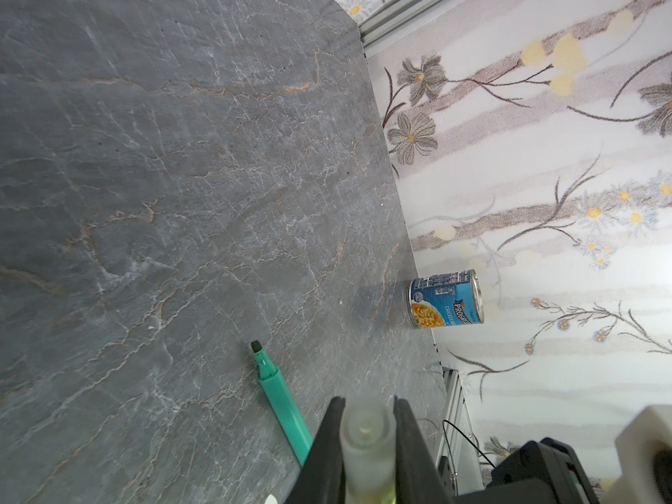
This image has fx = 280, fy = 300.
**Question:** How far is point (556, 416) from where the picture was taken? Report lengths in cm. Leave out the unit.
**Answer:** 55.9

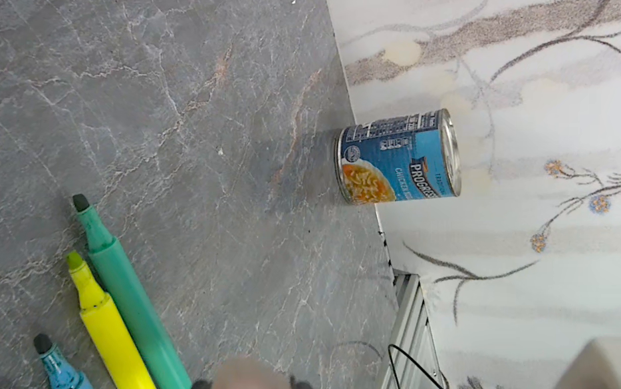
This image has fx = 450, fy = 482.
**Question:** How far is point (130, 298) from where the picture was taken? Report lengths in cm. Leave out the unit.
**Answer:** 21.2

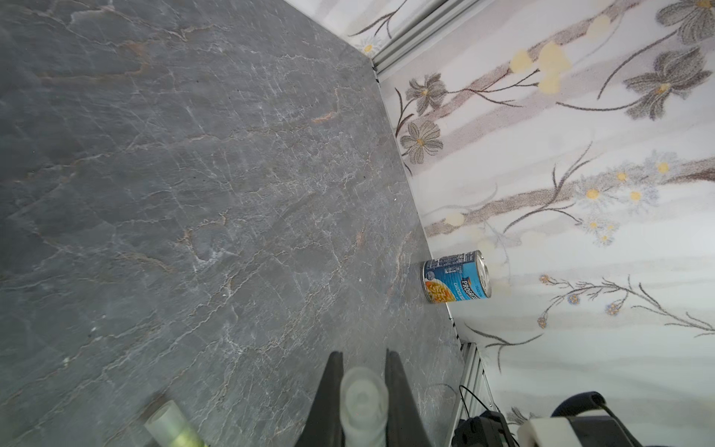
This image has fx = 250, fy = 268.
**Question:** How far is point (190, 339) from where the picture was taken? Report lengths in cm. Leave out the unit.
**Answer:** 17.6

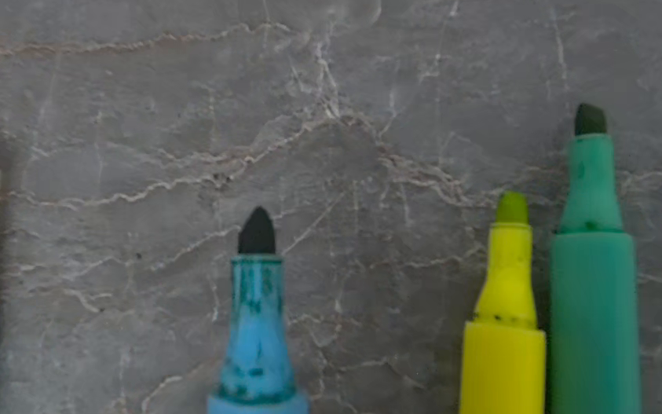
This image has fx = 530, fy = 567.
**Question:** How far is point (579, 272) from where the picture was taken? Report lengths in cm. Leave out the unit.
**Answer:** 11.2

